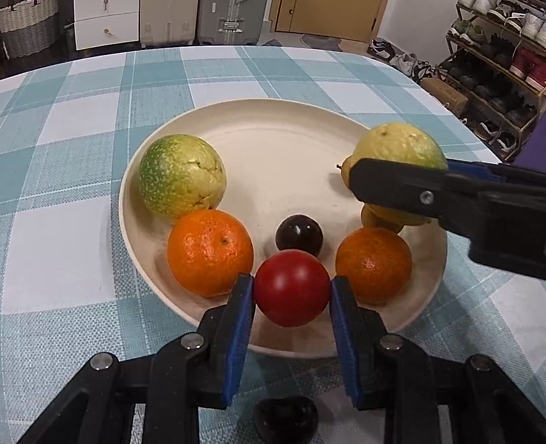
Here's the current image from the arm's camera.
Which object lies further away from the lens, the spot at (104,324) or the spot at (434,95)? The spot at (434,95).
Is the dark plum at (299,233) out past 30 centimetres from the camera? Nope.
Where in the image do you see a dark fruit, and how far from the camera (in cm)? (286,419), 11.6 centimetres
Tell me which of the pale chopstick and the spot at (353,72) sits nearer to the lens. Not in frame.
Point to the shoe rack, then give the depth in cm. (509,42), 119.2 centimetres
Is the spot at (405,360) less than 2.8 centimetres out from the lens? Nope.
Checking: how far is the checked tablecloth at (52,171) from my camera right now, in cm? About 21.3 centimetres.
